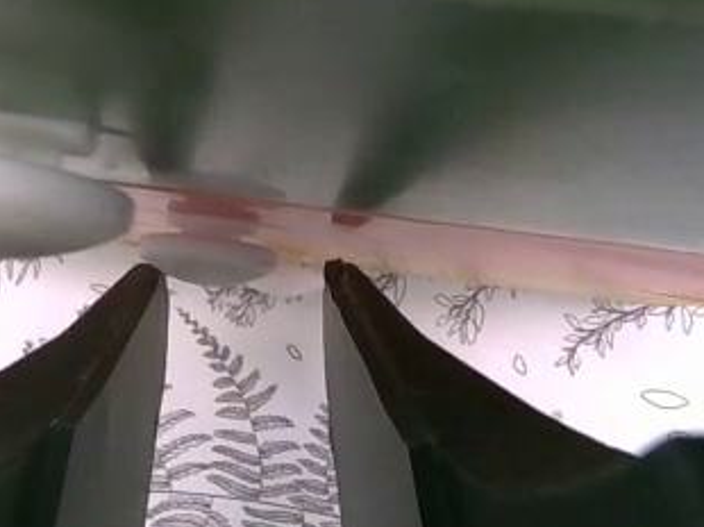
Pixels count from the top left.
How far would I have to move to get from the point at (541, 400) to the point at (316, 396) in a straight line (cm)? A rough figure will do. 6 cm
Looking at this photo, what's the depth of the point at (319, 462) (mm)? 247 mm
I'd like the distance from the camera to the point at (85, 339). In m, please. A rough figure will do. 0.11 m
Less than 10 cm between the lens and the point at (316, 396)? No
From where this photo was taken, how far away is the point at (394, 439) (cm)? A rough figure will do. 8 cm
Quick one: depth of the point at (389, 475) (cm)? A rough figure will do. 8 cm
